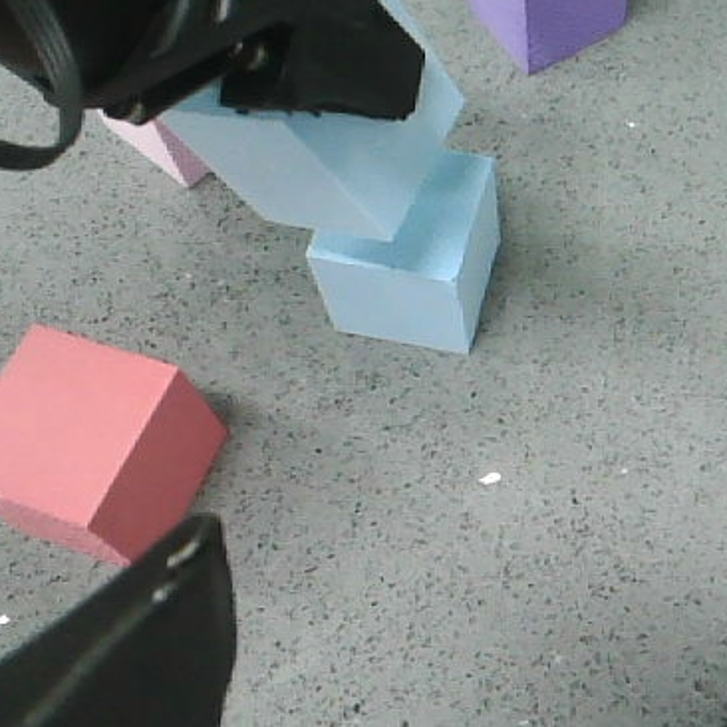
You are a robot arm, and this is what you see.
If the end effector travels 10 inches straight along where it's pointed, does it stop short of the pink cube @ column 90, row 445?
Nope
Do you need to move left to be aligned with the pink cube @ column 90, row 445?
Yep
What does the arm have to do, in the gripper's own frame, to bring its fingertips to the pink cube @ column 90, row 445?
5.7 inches to the left / 3.5 inches down / 7.7 inches forward
